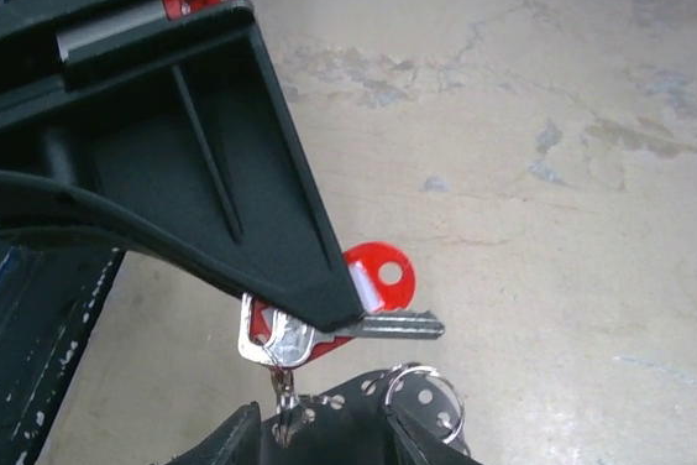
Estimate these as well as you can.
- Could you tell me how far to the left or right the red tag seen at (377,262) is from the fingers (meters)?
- 0.015 m to the right
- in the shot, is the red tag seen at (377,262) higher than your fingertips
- yes
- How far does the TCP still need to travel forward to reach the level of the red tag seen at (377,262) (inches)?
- 0.9 in
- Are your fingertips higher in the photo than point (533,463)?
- yes
